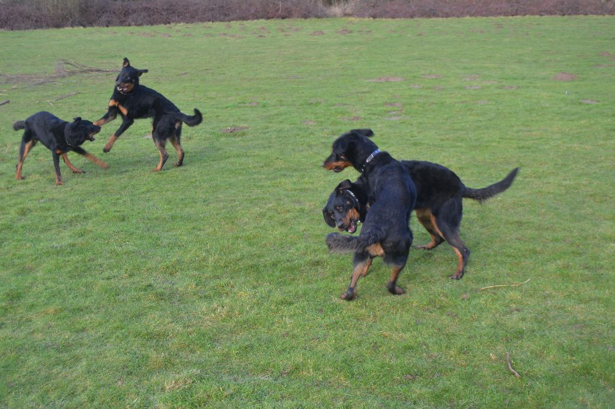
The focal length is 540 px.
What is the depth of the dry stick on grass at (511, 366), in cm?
392.8
